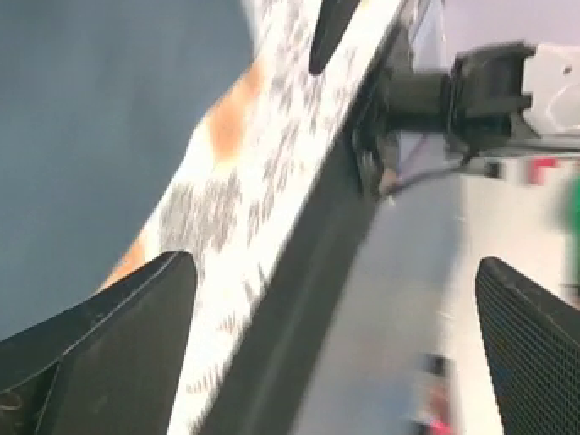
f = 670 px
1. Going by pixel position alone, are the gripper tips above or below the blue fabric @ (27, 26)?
below
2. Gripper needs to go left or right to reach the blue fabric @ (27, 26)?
left
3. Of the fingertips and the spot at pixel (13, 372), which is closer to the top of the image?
the fingertips
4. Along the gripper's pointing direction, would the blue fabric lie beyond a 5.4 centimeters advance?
yes
